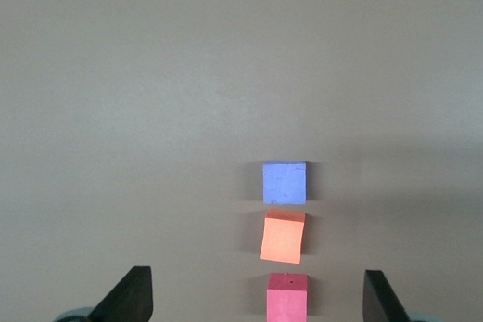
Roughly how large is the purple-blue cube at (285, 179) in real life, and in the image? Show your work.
Actual span ≈ 6.1 cm
Opposite edges: (285, 161), (285, 203)
Span in the image = 203 - 161 = 42 px
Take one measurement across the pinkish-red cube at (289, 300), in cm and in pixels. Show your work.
Actual span ≈ 5.8 cm
Opposite edges: (267, 300), (306, 300)
Span in the image = 306 - 267 = 39 px
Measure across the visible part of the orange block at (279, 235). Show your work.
Actual span ≈ 5.6 cm
Opposite edges: (263, 233), (301, 238)
Span in the image = √((301 - 263)² + (238 - 233)²) = 38 px
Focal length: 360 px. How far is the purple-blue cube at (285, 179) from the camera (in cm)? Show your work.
Distance from the camera = focal length · actual span / span in the image = 360 · 6.1 / 42 = 52.3 cm
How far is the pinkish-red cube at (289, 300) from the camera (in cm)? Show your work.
Distance from the camera = focal length · actual span / span in the image = 360 · 5.8 / 39 = 53.5 cm
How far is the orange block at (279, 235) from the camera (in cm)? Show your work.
Distance from the camera = focal length · actual span / span in the image = 360 · 5.6 / 38 = 53.1 cm
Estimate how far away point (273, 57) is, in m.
0.565
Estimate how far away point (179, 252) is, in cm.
59.9
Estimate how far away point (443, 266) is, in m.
0.570
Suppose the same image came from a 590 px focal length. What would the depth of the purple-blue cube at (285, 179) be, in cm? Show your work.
Distance from the camera = focal length · actual span / span in the image = 590 · 6.1 / 42 = 85.7 cm
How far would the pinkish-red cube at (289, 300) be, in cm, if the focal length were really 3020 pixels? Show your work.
Distance from the camera = focal length · actual span / span in the image = 3020 · 5.8 / 39 = 449.1 cm
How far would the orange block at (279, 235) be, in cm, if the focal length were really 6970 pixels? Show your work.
Distance from the camera = focal length · actual span / span in the image = 6970 · 5.6 / 38 = 1027.2 cm
